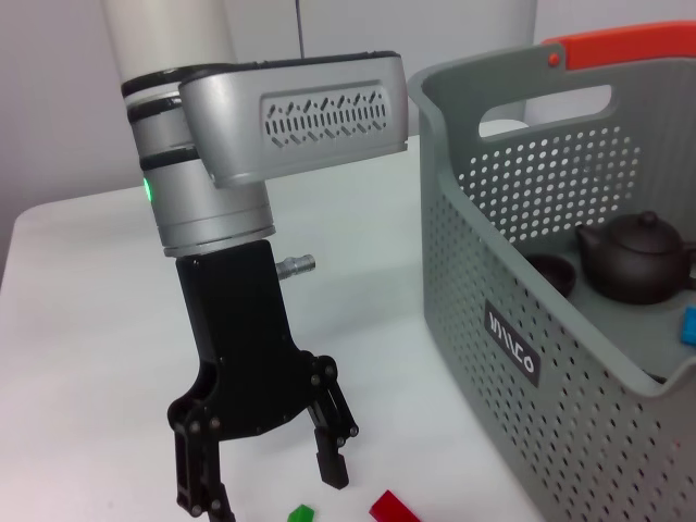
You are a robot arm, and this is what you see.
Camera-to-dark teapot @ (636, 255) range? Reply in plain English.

I'd say 50.5 centimeters.

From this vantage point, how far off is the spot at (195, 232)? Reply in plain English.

30.4 centimeters, roughly.

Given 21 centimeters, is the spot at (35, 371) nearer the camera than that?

No

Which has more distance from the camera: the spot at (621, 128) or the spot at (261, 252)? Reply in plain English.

Probably the spot at (621, 128).

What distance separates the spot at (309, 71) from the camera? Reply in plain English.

Around 28.0 centimeters.

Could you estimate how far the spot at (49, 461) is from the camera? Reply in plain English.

It's about 43.9 centimeters away.

